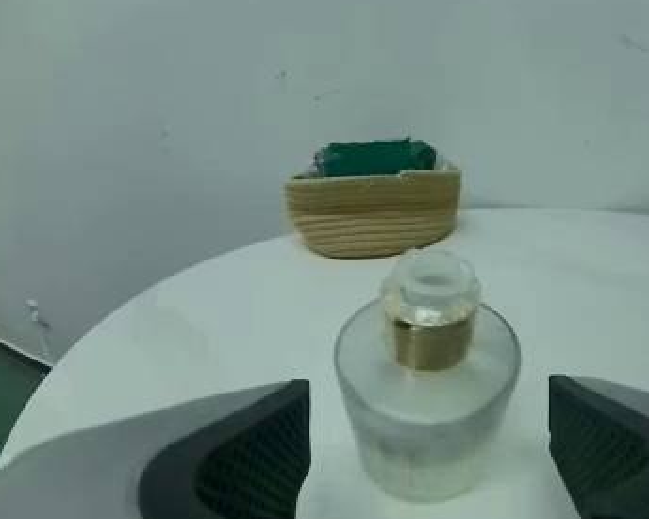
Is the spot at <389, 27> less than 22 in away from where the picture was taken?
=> yep
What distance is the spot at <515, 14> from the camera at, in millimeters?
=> Depth: 268 mm.
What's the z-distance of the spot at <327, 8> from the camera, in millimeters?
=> 347 mm or so.
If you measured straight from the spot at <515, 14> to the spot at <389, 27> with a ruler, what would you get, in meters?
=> About 0.195 m.
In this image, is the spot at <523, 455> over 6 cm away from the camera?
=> yep
